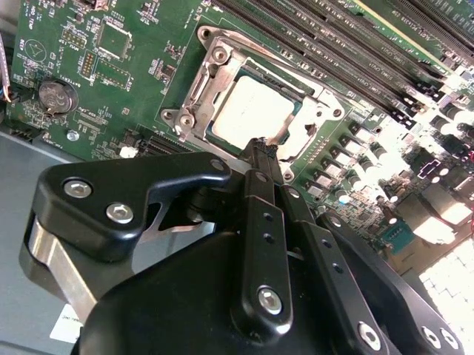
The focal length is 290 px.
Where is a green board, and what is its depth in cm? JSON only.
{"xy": [96, 44], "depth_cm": 17.0}
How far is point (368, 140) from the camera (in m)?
0.198
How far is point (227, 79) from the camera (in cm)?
17.2
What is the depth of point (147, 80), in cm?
18.1
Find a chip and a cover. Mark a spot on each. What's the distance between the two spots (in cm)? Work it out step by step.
Chip: pixel (248, 111), depth: about 18.0 cm
Cover: pixel (221, 83), depth: about 17.3 cm
Offset across the image: about 2.2 cm
Depth offset = 18.0 - 17.3 = 0.7 cm
Total distance = sqrt(offset across the image^2 + depth offset^2) = sqrt(2.2^2 + 0.7^2) = 2.3 cm
